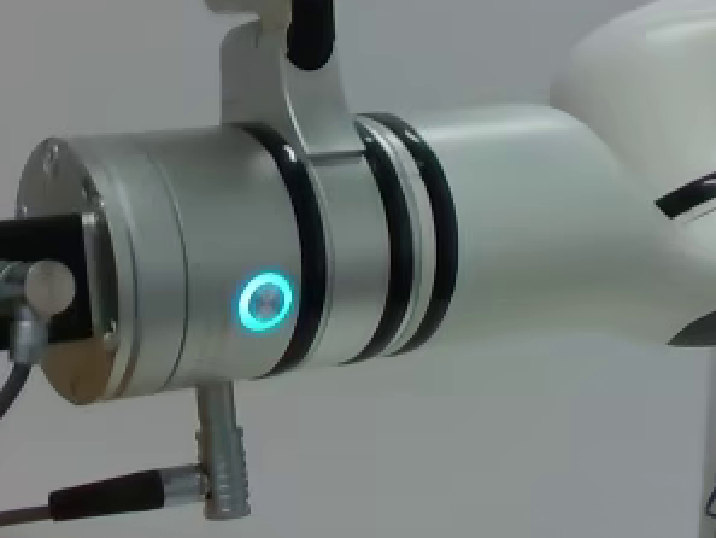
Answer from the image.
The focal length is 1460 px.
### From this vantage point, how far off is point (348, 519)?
~755 mm.

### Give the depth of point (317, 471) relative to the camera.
~755 mm.

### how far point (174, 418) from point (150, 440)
~19 mm.

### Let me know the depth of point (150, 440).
~772 mm.

